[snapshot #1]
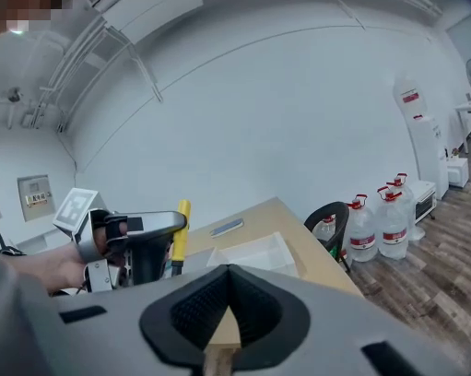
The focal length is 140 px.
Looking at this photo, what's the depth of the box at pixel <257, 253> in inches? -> 17.8
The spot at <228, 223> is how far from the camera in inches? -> 38.8
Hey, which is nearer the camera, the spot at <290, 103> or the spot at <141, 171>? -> spot at <290, 103>
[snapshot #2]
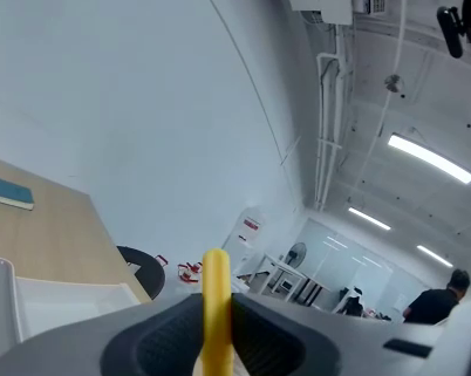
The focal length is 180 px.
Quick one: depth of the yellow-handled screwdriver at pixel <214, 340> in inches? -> 3.2
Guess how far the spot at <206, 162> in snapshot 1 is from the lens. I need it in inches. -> 46.1
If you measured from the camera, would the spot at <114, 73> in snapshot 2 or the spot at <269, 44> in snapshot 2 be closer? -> spot at <114, 73> in snapshot 2
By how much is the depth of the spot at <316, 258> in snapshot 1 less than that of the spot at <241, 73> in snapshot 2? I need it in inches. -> 40.8
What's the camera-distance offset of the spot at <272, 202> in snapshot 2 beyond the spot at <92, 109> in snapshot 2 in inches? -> 92.8
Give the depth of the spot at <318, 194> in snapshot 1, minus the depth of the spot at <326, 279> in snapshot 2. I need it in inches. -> -135.7
